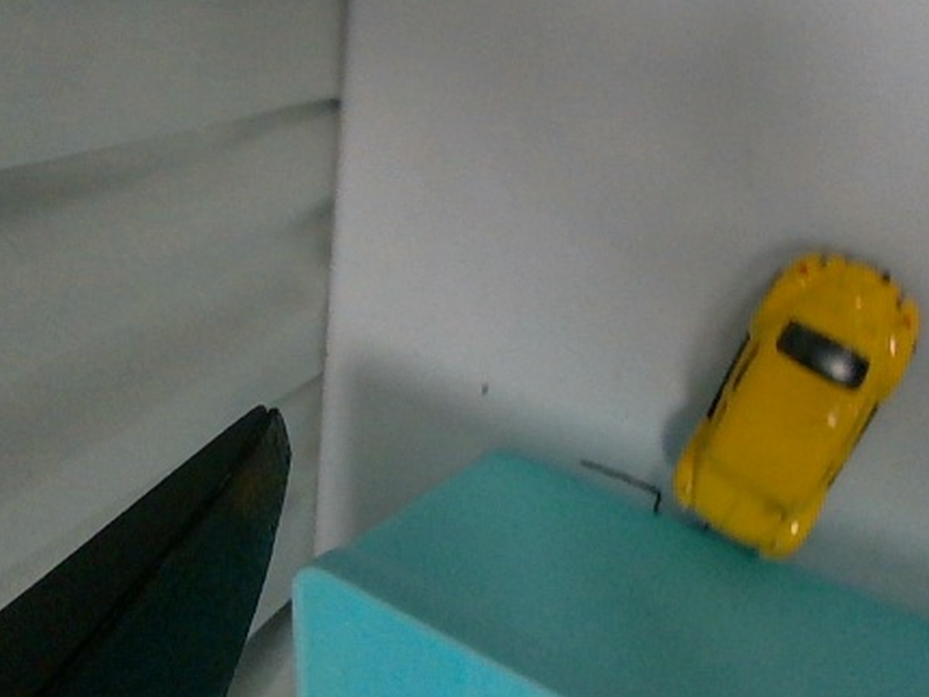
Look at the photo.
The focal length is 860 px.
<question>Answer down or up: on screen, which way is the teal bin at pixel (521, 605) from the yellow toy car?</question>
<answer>down</answer>
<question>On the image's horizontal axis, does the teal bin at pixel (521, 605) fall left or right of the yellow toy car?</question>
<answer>left</answer>
